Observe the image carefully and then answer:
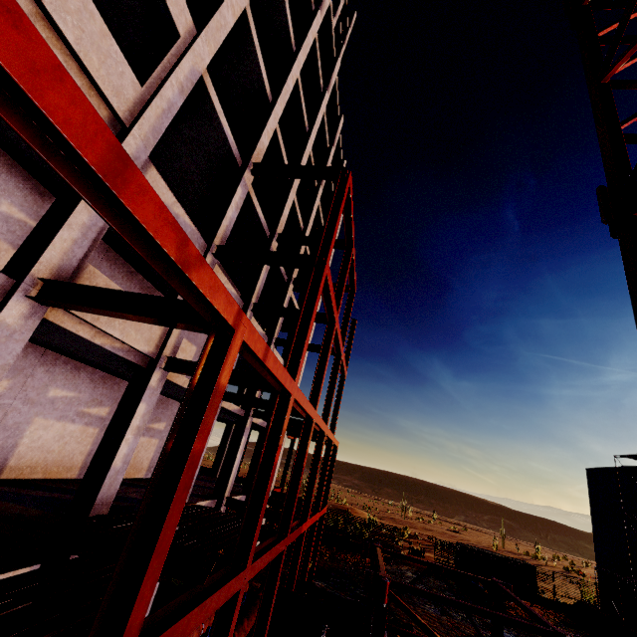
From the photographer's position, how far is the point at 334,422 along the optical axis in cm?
1936

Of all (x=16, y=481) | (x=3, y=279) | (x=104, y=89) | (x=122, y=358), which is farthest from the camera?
(x=16, y=481)

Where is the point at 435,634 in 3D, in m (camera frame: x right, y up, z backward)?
(1.59, -4.30, -4.34)

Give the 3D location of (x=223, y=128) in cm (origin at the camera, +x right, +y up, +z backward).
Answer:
(-320, 639, -1073)

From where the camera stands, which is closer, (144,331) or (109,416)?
(144,331)

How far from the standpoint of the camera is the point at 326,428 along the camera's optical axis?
15398 millimetres

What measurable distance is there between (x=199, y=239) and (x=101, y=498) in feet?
24.1

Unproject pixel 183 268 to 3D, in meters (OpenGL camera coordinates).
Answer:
(-1.37, 0.51, -3.24)

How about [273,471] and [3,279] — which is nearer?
[3,279]

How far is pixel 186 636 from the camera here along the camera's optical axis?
14.7ft

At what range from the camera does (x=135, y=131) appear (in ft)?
23.0

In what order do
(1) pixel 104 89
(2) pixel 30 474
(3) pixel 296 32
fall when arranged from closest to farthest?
(1) pixel 104 89
(2) pixel 30 474
(3) pixel 296 32

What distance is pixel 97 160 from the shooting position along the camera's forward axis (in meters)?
2.18

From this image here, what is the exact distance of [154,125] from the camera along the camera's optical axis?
7496 mm

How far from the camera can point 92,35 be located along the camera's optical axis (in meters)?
5.95

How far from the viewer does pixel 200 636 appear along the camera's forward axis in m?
11.1

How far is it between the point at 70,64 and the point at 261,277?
956 cm

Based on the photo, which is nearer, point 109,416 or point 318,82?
point 109,416

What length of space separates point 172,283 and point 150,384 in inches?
244

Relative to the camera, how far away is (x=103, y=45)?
6.18 meters

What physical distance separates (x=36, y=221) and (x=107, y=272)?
2.77 m

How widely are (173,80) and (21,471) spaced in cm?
1203

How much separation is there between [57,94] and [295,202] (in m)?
17.6
